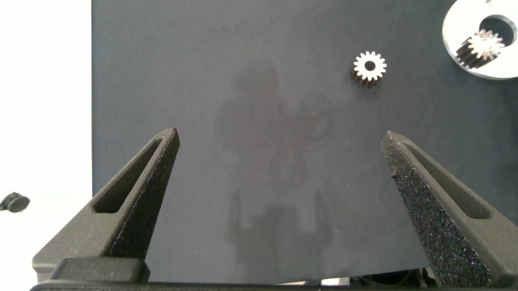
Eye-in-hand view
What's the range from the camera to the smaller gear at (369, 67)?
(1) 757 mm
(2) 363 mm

(2) 363 mm

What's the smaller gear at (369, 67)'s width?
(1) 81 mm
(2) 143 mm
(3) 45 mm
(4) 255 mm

(3) 45 mm

